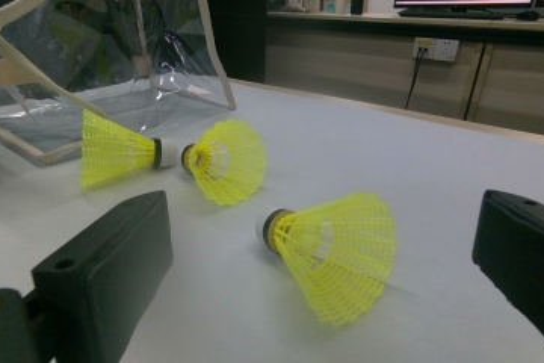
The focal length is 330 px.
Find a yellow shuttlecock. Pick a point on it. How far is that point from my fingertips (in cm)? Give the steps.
Where the fingertips would meet: at (318, 206), depth ≈ 11.2 cm
Yellow shuttlecock: at (331, 239), depth ≈ 21.3 cm
Ahead = object depth - fingertip depth = 21.3 - 11.2 = 10.1 cm
Right of the fingertips ≈ 1.7 cm
Down from the fingertips ≈ 2.9 cm
Straight-line distance = sqrt(ahead^2 + right^2 + down^2) = sqrt(10.1^2 + 1.7^2 + 2.9^2) = 10.6 cm
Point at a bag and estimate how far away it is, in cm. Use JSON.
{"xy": [114, 56], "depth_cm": 35.9}
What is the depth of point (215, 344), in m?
0.152
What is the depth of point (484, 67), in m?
1.295
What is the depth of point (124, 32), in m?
0.356
